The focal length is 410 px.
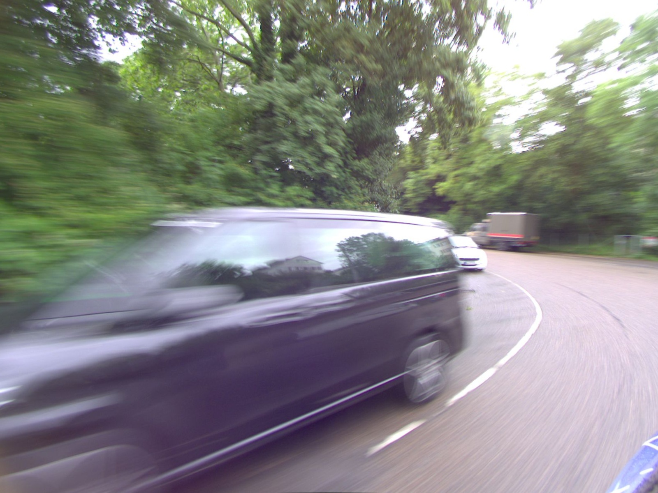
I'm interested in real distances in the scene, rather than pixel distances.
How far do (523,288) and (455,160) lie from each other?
2957 cm

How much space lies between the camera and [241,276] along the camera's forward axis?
108 inches

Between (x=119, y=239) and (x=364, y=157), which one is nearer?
(x=119, y=239)

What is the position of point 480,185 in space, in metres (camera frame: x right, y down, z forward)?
(13.37, -5.21, 35.99)

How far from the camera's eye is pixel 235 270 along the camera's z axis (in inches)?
103

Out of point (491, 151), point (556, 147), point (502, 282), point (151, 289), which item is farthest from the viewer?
point (491, 151)

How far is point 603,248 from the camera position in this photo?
101ft

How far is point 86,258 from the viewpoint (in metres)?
3.42

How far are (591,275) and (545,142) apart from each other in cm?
1930

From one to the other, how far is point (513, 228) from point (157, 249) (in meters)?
34.3

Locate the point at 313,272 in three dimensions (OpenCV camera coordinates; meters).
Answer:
(-0.12, 0.19, 3.08)

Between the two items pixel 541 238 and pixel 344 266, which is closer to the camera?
pixel 344 266

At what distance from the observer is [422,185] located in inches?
1826

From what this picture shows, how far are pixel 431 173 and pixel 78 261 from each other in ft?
138

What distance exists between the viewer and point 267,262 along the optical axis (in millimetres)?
3182

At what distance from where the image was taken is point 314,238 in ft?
10.2

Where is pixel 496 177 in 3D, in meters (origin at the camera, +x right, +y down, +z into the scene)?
(14.47, -5.73, 35.10)

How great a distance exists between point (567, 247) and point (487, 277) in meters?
22.4

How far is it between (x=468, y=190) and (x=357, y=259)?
3927 centimetres

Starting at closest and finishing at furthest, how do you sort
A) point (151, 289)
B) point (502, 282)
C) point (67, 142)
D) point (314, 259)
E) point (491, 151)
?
point (314, 259), point (151, 289), point (67, 142), point (502, 282), point (491, 151)

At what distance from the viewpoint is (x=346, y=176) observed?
1446 centimetres

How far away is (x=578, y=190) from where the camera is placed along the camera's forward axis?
3330 centimetres

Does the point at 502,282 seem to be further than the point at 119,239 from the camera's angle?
Yes
